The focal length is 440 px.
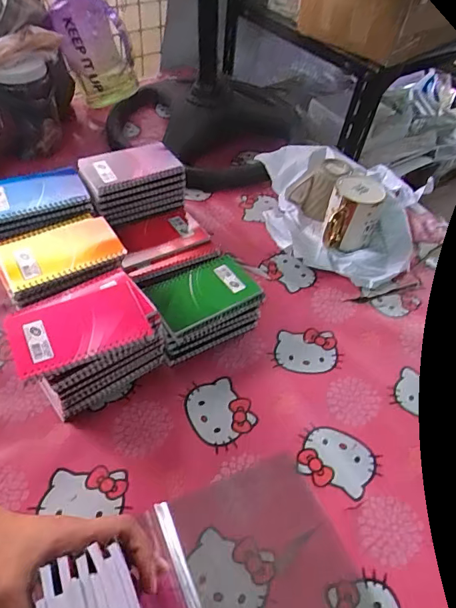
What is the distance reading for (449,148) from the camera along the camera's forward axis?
42.75 inches

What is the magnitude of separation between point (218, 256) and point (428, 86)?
121.8 cm

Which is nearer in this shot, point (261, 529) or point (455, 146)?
point (261, 529)

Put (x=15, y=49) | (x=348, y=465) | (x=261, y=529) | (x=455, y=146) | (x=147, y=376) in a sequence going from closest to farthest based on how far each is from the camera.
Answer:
(x=261, y=529) → (x=348, y=465) → (x=147, y=376) → (x=15, y=49) → (x=455, y=146)

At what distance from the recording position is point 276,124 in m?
0.908

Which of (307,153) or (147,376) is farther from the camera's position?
(307,153)

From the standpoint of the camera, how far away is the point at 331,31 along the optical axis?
0.838 meters

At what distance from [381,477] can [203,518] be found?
0.197m

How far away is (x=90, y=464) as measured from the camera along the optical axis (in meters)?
0.472

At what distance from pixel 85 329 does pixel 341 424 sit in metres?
0.310

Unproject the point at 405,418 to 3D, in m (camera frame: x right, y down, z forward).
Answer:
(0.211, 0.136, 0.528)

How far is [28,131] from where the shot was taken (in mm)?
829

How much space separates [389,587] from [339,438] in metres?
0.147

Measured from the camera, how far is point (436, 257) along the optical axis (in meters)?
0.707

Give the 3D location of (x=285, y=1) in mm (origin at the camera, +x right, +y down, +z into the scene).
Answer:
(120, -629, 921)

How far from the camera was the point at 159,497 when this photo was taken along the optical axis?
0.457 metres

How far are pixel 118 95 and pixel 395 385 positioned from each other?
0.815 m

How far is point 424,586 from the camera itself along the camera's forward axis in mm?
416

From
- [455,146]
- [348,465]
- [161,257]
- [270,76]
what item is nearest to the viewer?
[348,465]

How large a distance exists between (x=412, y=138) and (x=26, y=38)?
0.833 m

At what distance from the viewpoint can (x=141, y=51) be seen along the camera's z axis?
1057mm

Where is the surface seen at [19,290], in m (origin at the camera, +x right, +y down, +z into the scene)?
(-0.231, -0.015, 0.490)
